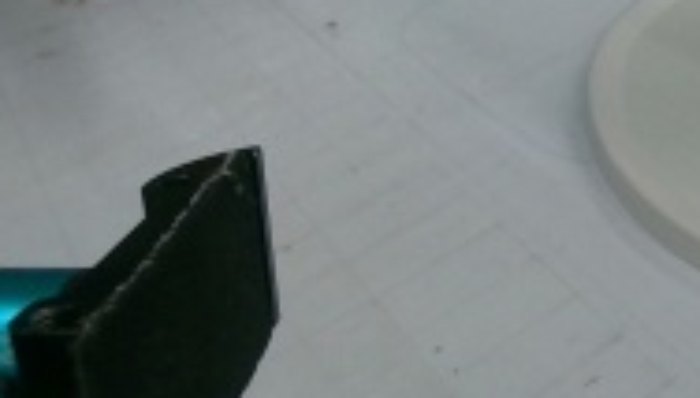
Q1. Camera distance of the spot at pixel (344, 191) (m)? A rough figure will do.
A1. 0.29 m

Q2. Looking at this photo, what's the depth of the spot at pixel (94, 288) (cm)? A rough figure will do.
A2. 7 cm

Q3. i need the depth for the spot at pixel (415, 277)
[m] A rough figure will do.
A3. 0.26 m

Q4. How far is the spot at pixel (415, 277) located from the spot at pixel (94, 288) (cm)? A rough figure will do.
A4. 19 cm

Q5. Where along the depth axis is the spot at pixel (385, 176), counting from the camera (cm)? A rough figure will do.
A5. 29 cm

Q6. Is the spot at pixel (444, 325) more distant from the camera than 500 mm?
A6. no

